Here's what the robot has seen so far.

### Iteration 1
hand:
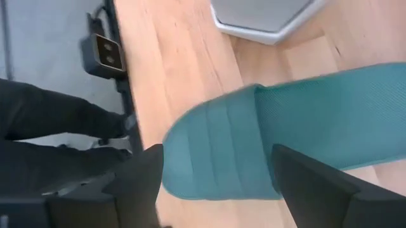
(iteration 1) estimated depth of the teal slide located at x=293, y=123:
18.8 centimetres

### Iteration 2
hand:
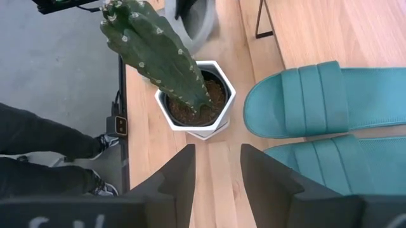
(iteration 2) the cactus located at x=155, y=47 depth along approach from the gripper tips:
10.2 centimetres
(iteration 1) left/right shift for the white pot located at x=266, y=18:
right: 4.7 centimetres
